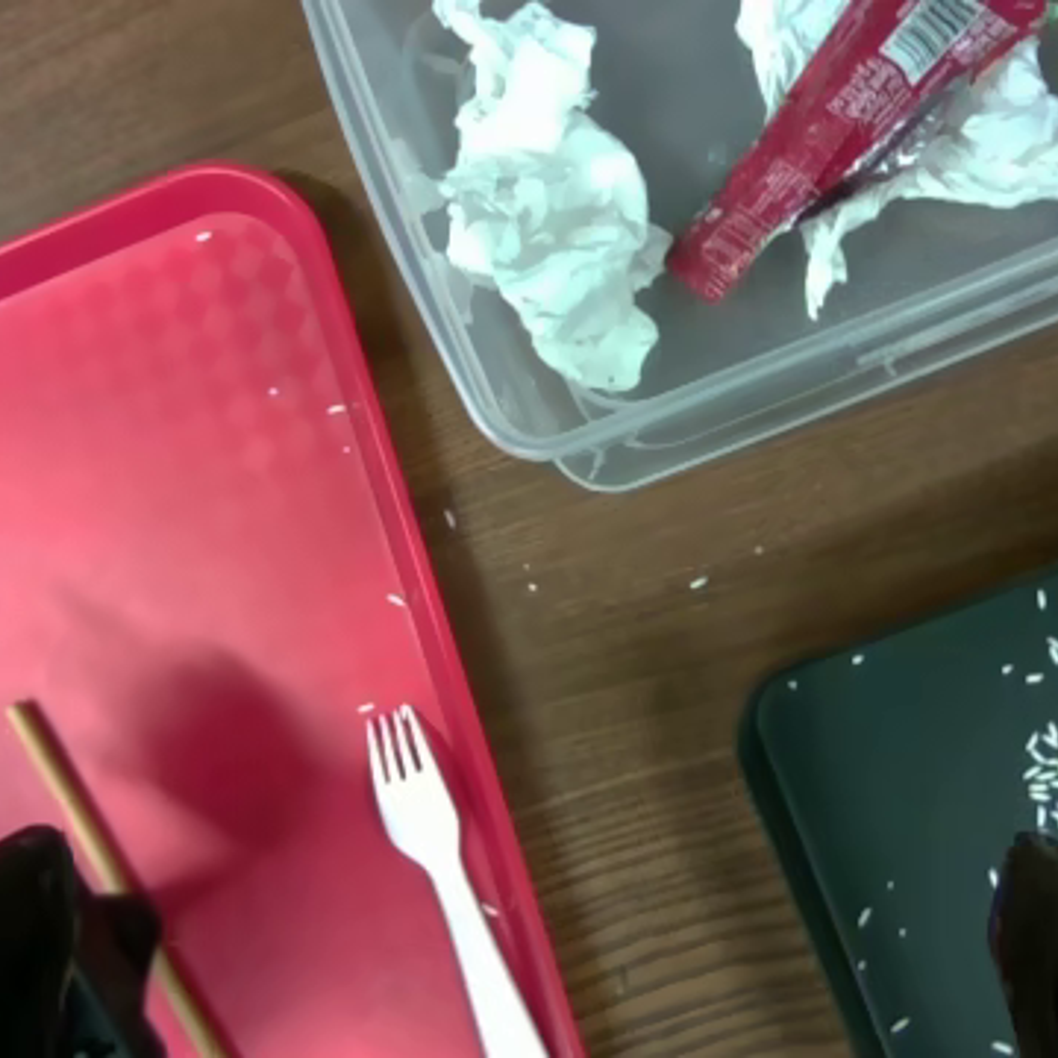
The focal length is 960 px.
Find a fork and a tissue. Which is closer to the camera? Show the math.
Fork: pixel (409, 783), depth: about 33.1 cm
Tissue: pixel (553, 239), depth: about 29.5 cm
Depths: 29.5 < 33.1
Closer: tissue
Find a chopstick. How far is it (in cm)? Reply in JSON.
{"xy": [89, 821], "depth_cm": 35.3}
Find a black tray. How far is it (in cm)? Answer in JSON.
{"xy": [886, 762], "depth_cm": 31.4}
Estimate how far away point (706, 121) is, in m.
0.330
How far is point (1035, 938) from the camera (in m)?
0.087
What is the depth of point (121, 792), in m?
0.355
